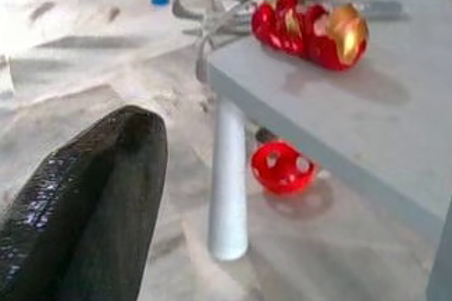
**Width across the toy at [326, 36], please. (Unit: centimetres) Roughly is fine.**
~9 cm

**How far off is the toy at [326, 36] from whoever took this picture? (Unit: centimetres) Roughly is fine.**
~85 cm

